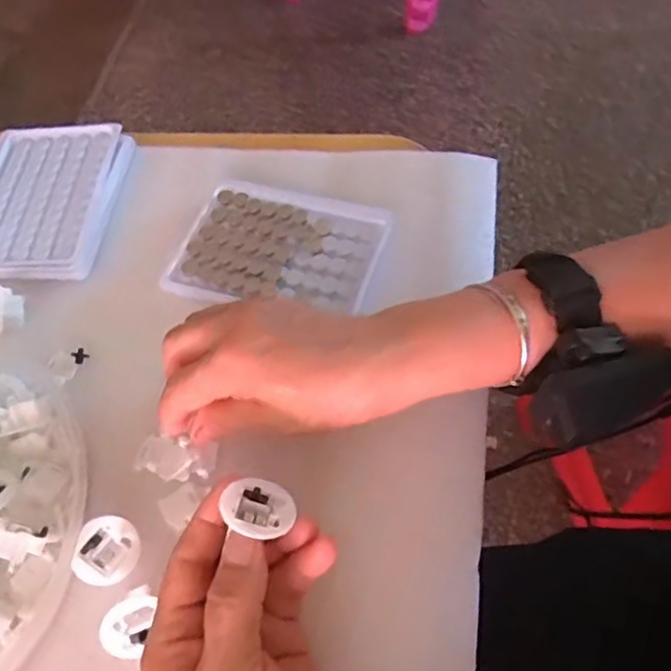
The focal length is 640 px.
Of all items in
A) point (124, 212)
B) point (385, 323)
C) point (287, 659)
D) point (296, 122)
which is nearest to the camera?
point (287, 659)

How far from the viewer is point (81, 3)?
5.936ft

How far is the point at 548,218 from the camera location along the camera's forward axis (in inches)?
53.21

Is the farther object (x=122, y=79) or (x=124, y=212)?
(x=122, y=79)

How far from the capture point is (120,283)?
42.1 cm

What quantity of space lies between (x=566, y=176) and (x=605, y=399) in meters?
1.218

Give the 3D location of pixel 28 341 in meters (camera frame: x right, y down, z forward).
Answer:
(-0.194, 0.004, 0.407)

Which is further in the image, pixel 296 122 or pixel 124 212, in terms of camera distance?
pixel 296 122

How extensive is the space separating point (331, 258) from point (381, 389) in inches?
5.16

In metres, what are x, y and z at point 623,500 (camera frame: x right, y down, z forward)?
(0.269, 0.154, 0.600)

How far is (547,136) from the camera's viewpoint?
4.820 feet

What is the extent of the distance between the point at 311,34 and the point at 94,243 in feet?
4.865

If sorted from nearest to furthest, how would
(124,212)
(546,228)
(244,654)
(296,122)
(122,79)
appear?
(244,654) < (124,212) < (546,228) < (296,122) < (122,79)

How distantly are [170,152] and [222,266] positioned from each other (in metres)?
0.136

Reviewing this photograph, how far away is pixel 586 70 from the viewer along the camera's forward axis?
5.194 ft

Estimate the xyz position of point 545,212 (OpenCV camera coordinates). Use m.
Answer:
(0.443, -0.260, 1.356)

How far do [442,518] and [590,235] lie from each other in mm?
1162

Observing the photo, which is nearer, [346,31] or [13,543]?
[13,543]

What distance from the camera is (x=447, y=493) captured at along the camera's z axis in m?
0.330

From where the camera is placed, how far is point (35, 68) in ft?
5.451

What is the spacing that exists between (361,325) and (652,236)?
168 mm

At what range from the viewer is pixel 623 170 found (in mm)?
1388

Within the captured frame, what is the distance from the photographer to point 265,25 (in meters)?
1.705
